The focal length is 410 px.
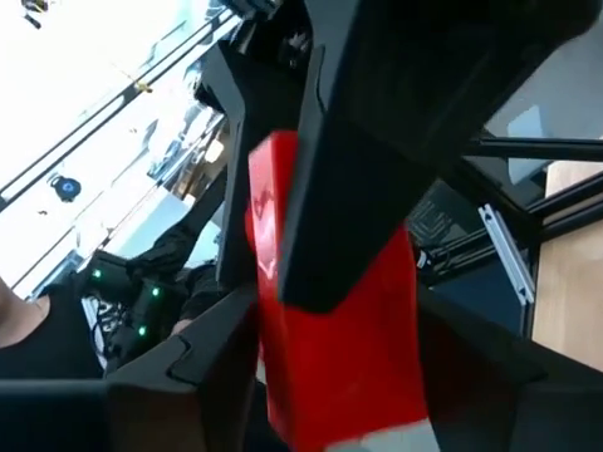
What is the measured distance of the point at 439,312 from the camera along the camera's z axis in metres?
0.085

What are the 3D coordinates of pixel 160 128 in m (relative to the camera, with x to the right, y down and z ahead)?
(-1.135, -0.781, 3.221)

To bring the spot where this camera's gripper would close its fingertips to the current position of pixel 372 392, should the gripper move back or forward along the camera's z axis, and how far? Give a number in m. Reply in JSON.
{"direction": "back", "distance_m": 0.023}

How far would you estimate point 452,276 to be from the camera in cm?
77.1

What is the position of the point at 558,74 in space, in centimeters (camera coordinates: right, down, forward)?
(166.9, -98.5, 267.1)

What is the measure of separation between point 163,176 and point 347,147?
11.076 feet

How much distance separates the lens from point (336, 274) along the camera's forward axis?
0.251 ft

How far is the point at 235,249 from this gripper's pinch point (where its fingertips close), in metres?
0.028

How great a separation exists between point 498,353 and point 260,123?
0.086 metres

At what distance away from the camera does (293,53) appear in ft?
0.439

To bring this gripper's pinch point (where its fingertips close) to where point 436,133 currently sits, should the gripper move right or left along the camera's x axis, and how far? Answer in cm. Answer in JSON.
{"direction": "right", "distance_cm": 1.7}

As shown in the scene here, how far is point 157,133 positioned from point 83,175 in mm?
647

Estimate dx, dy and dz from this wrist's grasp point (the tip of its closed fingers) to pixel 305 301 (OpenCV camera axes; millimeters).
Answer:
(-6, -5, -33)

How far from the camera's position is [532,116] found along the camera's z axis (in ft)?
3.179

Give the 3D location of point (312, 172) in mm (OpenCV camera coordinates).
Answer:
(2, -9, 71)

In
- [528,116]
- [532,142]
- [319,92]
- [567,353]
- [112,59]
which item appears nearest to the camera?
[319,92]

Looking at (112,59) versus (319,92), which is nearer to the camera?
(319,92)

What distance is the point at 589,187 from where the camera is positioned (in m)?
0.578

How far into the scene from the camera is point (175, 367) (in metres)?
0.060

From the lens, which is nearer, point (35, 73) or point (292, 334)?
point (292, 334)

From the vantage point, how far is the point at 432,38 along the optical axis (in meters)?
0.071

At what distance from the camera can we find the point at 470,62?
2.92 inches

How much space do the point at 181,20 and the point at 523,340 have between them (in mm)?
3772

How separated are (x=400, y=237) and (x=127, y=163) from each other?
3.315 meters

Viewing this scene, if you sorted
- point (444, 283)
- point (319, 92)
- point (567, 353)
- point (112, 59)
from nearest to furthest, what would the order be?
point (319, 92) < point (567, 353) < point (444, 283) < point (112, 59)

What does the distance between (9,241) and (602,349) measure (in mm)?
3197
